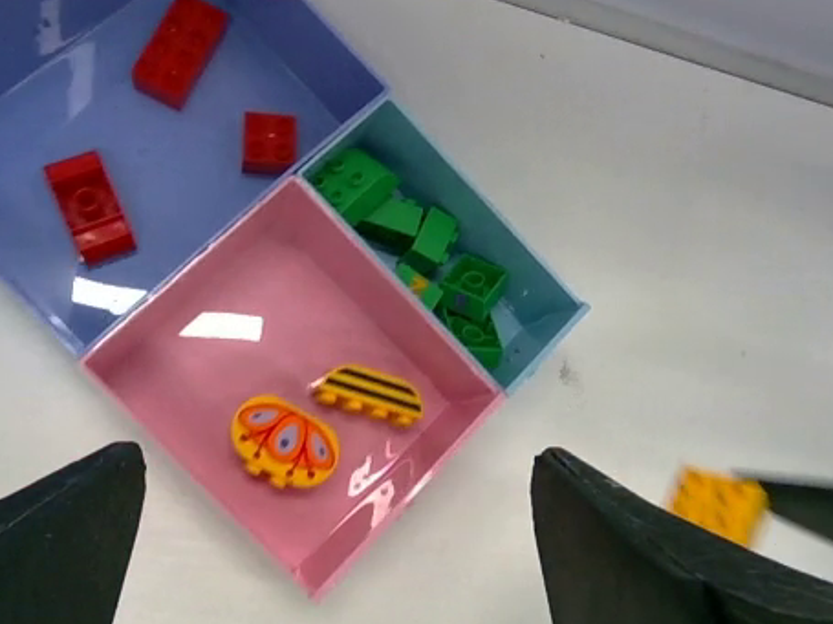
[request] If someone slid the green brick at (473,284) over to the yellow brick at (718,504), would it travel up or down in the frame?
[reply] down
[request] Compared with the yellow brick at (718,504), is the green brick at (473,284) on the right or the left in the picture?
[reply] left
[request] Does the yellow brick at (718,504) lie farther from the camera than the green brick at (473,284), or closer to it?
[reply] closer
